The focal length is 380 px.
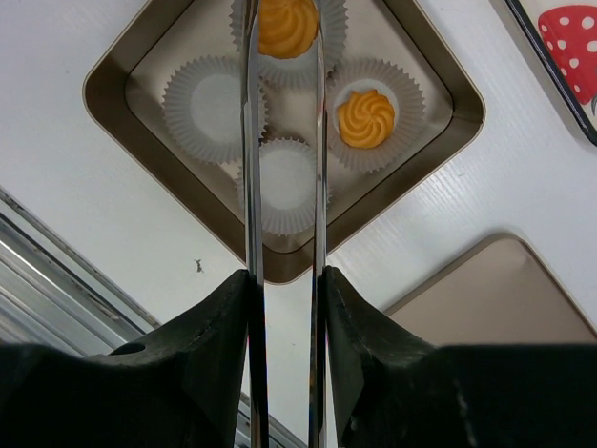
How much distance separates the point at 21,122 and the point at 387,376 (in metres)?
0.345

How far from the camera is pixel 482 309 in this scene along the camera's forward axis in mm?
330

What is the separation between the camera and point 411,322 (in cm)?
33.6

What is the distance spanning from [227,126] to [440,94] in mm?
157

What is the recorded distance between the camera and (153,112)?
0.923 ft

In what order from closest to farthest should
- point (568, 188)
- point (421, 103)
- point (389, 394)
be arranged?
point (389, 394)
point (421, 103)
point (568, 188)

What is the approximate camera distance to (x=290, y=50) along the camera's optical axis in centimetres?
20.9

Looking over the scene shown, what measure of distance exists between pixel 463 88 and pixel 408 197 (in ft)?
0.307

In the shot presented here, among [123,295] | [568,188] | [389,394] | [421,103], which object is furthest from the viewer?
[123,295]

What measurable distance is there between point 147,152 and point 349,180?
0.148 metres

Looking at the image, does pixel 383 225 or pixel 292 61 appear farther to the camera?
pixel 383 225

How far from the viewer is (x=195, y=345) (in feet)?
0.242

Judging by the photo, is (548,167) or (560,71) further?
(548,167)

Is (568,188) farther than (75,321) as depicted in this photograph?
No

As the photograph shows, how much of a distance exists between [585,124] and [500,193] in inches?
2.78

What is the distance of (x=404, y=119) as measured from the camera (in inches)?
10.30

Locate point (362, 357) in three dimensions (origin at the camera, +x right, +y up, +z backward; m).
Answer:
(0.011, -0.022, -0.063)

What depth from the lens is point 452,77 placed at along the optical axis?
0.239 meters

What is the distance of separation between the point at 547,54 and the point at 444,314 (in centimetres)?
21.4

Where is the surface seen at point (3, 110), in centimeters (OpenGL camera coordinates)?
(-22.5, 8.7, -28.6)

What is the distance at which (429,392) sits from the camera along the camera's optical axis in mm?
33

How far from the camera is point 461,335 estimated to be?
340mm

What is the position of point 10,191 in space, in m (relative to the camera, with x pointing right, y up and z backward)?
(-0.238, 0.027, -0.310)
